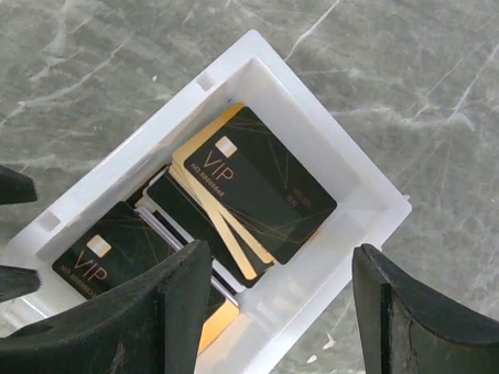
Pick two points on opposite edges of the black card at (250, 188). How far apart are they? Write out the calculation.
Real size ≈ 5.2 cm
Opposite edges: (227, 210), (289, 152)
Size in the image = √((289 - 227)² + (210 - 152)²) = 85 px
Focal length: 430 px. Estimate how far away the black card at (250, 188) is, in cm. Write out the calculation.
Depth = focal length · real size / size in the image = 430 · 5.2 / 85 = 26.3 cm
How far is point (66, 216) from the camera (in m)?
0.177
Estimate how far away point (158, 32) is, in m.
0.264
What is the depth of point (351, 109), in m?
0.300
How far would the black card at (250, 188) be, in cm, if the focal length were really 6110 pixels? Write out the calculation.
Depth = focal length · real size / size in the image = 6110 · 5.2 / 85 = 373.8 cm
